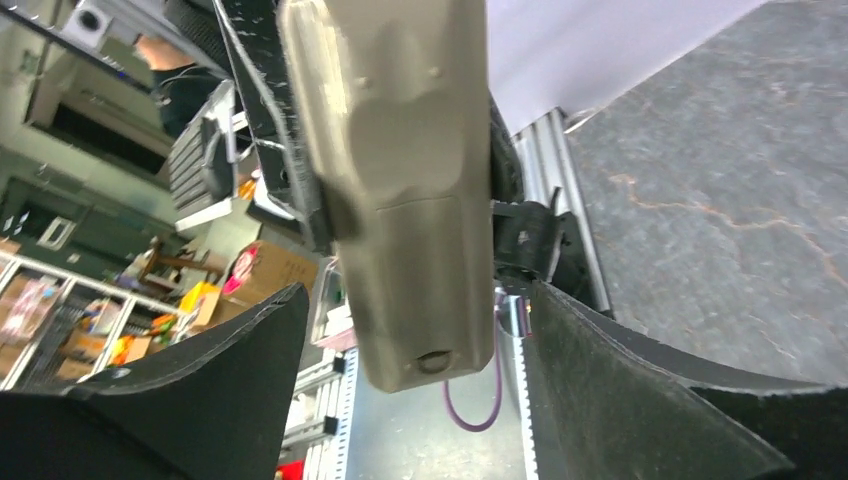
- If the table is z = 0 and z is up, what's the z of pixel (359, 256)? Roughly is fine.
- Measured up from the table, pixel (359, 256) is at 38 cm.
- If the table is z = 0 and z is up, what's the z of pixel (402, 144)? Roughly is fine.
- Measured up from the table, pixel (402, 144) is at 39 cm.
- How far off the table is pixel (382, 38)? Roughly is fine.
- Pixel (382, 38) is 41 cm above the table.
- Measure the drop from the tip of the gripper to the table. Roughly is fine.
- The fingertips are 35 cm off the table.
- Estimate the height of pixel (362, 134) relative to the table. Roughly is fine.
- Measured up from the table, pixel (362, 134) is at 40 cm.
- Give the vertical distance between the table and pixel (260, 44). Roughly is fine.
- Measured up from the table, pixel (260, 44) is at 43 cm.
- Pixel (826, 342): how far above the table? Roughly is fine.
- Measured up from the table, pixel (826, 342) is at 0 cm.
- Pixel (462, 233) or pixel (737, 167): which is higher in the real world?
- The one that's higher is pixel (462, 233).
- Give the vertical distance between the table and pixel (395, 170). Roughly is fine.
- Pixel (395, 170) is 39 cm above the table.
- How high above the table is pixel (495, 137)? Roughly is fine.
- Relative to the table, the height of pixel (495, 137) is 37 cm.
